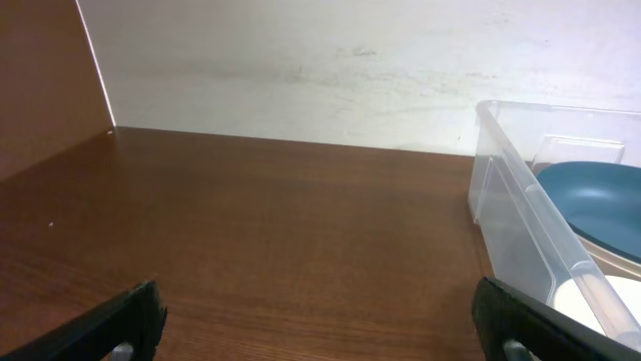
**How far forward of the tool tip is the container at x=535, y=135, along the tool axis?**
Roughly 13.3 in ahead of the tips.

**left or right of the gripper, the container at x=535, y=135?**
Right, as far as I can tell.

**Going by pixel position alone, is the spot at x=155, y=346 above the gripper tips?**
No.

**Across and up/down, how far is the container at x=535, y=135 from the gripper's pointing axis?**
The gripper should go 11.1 in to the right and 2.4 in down.

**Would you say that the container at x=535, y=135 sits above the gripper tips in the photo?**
Yes.

